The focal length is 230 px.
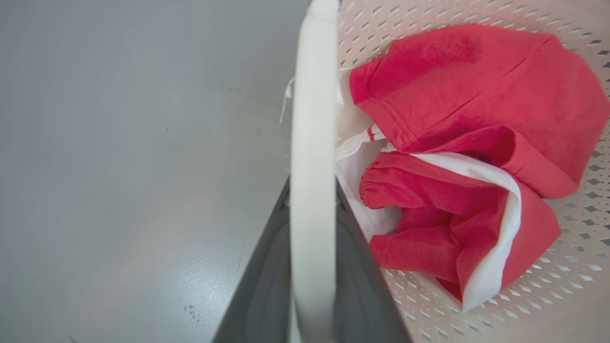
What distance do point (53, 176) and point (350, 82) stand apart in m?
0.25

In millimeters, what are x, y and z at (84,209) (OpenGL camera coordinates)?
(-178, -37, -180)

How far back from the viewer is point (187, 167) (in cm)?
19.0

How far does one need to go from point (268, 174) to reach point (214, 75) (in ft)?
0.31

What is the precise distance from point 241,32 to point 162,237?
183 millimetres

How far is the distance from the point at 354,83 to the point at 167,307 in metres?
0.24

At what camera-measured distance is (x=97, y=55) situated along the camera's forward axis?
0.18m

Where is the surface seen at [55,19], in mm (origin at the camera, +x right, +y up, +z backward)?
(-200, 116, -171)

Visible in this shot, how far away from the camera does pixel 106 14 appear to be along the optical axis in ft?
0.59

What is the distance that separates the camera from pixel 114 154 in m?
0.18

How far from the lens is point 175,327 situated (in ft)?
0.63

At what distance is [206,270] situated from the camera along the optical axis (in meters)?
0.19

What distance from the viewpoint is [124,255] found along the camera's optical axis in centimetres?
18.4

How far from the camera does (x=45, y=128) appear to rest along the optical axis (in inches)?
6.88

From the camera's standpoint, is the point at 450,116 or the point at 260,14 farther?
the point at 260,14

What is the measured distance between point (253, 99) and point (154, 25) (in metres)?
0.10

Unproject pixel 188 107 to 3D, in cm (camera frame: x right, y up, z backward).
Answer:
(-9.6, 4.7, -19.2)

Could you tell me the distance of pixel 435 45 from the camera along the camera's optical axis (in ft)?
0.52

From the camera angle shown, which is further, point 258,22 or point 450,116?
point 258,22

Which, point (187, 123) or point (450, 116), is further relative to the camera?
point (187, 123)

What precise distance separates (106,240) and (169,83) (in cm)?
13.9
